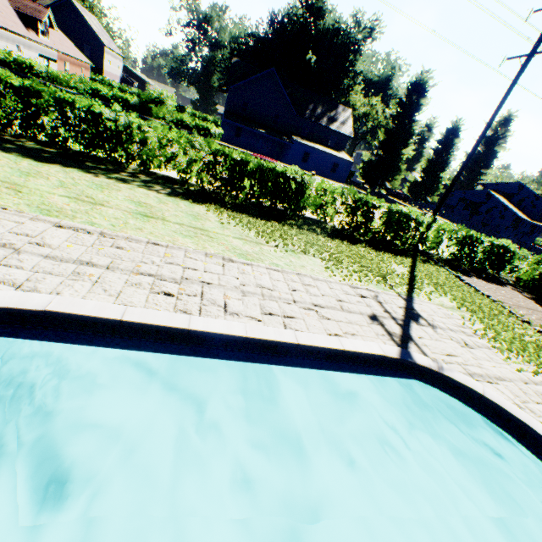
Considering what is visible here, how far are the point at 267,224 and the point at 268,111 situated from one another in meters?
39.2

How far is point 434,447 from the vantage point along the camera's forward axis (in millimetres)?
5305

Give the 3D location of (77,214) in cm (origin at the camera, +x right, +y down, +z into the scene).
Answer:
(-401, -117, 562)

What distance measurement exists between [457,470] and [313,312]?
4011mm

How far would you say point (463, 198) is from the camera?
159 ft

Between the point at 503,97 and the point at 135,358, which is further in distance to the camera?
the point at 503,97

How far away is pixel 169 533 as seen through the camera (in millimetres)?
4113

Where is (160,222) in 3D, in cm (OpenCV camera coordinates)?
(-271, -120, 666)

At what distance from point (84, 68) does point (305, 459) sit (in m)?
56.3

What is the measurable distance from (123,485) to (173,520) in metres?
0.99

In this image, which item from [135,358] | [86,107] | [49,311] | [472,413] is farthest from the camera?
[86,107]

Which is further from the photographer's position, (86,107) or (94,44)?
(94,44)

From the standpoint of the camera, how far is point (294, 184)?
1136cm

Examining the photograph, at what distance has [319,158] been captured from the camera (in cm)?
4091

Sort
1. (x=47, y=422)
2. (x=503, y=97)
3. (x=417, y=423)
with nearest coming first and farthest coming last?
(x=47, y=422)
(x=417, y=423)
(x=503, y=97)

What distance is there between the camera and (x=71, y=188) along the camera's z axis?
670cm

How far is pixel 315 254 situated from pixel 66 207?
6.27 metres

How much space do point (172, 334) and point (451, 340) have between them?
604cm

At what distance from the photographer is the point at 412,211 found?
12.2 meters

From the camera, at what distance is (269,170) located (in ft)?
33.2

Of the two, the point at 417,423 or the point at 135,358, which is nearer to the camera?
the point at 135,358

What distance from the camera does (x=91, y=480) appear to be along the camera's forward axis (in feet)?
14.4

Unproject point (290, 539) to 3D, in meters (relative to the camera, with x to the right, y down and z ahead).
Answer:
(0.33, 4.47, 4.50)
